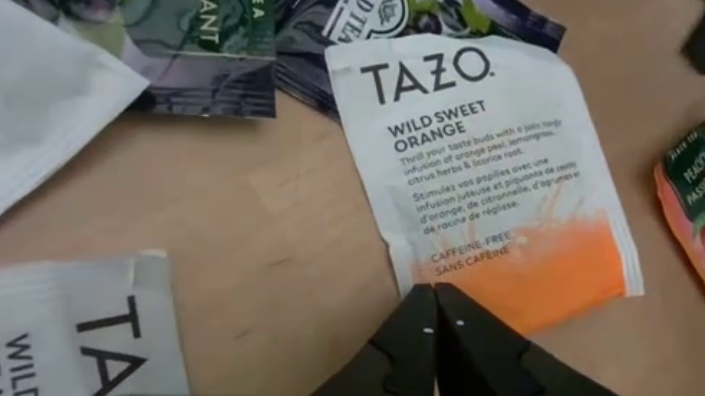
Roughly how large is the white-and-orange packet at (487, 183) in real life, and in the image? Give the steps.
Real size ≈ 7.8 cm
Edge pixels: (438, 36), (537, 329)
Apparent size = √((537 − 438)² + (329 − 36)²) = 309 px
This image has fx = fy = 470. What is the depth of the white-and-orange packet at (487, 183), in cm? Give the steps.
Depth = focal length × real size ÷ apparent size = 470 × 7.8 ÷ 309 = 11.9 cm
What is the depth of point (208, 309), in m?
0.086
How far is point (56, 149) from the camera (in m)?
0.079
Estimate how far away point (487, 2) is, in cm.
14.0
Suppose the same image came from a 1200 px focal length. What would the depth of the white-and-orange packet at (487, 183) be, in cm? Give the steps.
Depth = focal length × real size ÷ apparent size = 1200 × 7.8 ÷ 309 = 30.3 cm
